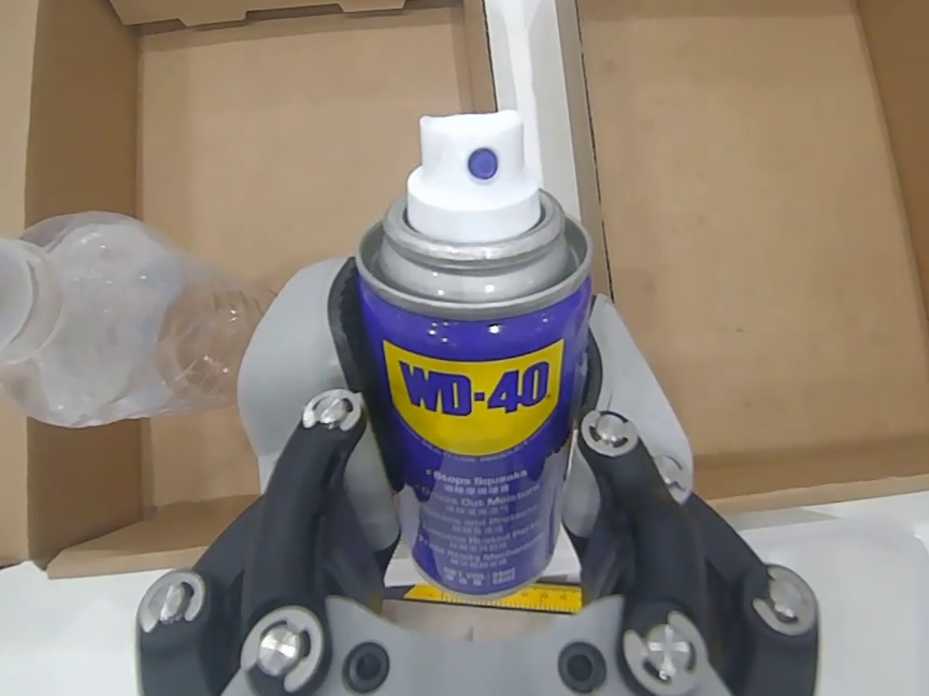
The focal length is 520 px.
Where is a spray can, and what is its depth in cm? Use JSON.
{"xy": [470, 315], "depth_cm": 8.8}
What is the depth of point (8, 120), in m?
0.236
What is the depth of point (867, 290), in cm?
29.6
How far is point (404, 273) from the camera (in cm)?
9.1
